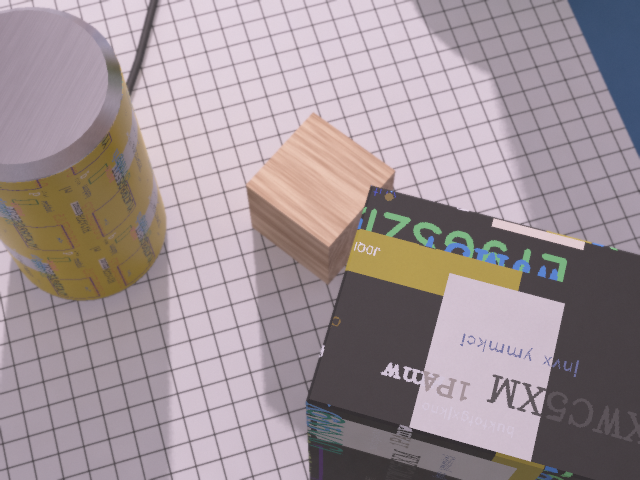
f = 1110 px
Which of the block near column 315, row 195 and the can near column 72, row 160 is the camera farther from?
The block.
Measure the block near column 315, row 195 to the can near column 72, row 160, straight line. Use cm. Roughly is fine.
About 11 cm.
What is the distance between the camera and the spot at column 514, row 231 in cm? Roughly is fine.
About 31 cm.
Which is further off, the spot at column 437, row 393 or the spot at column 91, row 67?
The spot at column 91, row 67.
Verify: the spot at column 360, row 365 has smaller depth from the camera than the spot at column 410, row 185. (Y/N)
Y.
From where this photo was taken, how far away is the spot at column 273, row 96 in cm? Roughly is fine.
About 50 cm.
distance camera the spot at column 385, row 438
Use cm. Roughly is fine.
About 30 cm.
